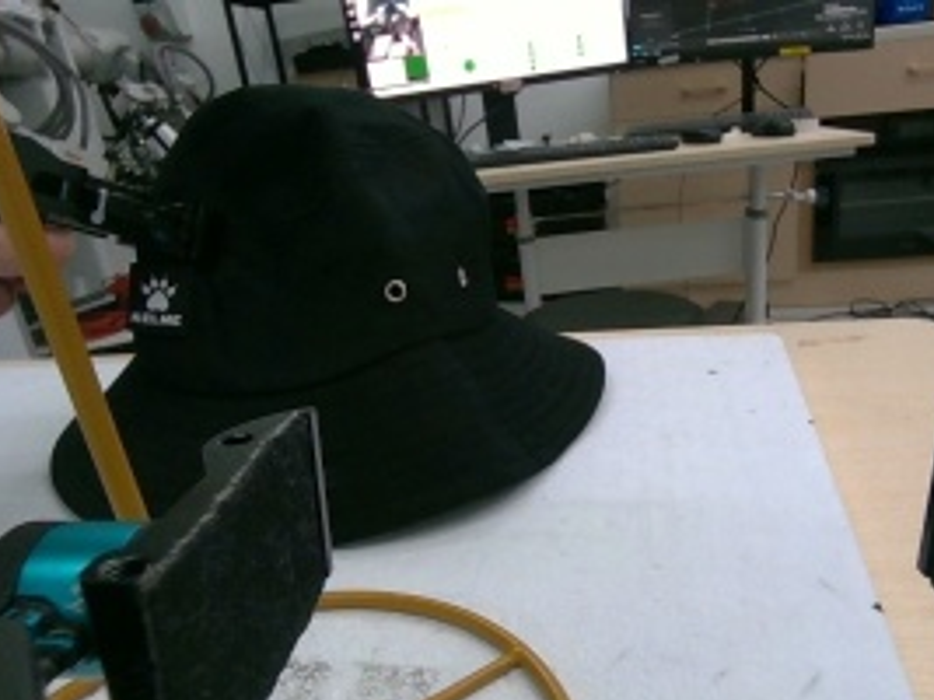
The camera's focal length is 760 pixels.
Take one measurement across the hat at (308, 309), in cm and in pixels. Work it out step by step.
True span: about 22.3 cm
Endpoints: (134, 283), (601, 355)
Span in the image = sqrt((601 - 134)^2 + (355 - 283)^2) = 473 px
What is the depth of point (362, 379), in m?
0.314
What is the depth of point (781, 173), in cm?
246.9
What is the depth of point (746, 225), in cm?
194.2
